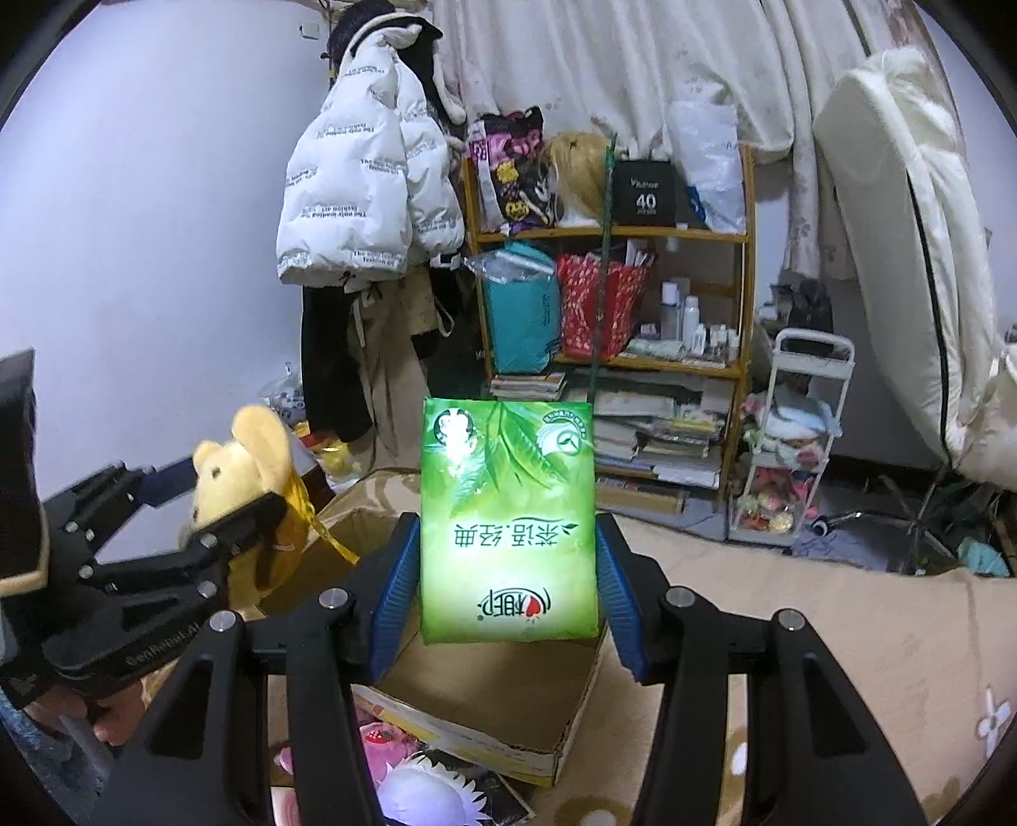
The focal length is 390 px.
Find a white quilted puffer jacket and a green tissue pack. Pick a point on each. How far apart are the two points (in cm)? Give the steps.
White quilted puffer jacket: pixel (361, 191), depth ≈ 65.6 cm
Green tissue pack: pixel (509, 520), depth ≈ 10.3 cm
Gap across the image ≈ 57.3 cm
Depth gap = 65.6 - 10.3 = 55.3 cm
Total distance = √(gap across the image² + depth gap²) = √(57.3² + 55.3²) = 79.6 cm
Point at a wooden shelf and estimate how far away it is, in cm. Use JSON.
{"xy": [609, 234], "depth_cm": 78.8}
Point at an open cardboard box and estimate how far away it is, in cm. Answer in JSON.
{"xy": [482, 699], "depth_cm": 26.8}
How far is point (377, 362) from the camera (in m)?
1.045
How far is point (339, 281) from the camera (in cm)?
79.5
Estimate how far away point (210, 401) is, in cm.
89.6
